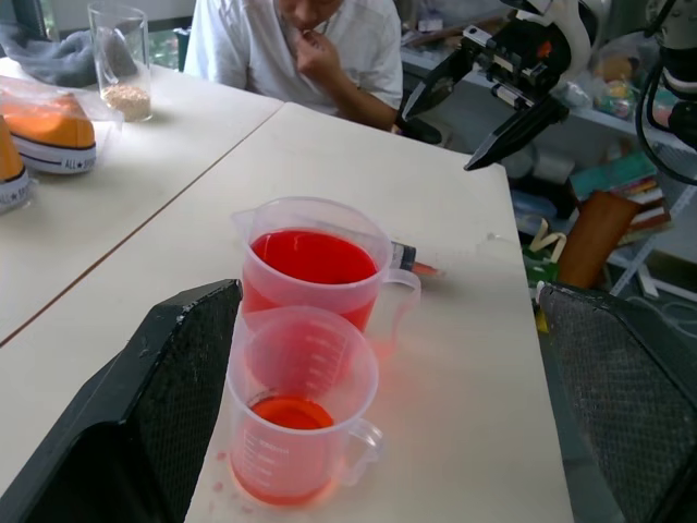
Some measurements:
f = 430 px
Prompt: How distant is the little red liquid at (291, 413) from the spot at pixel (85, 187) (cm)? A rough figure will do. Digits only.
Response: 32

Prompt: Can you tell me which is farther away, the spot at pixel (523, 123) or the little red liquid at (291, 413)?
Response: spot at pixel (523, 123)

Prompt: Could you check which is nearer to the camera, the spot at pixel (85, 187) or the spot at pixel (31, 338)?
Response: spot at pixel (31, 338)

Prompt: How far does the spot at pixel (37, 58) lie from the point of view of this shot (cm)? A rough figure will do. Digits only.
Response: 57

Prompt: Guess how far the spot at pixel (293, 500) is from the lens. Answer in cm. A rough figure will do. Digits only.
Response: 24

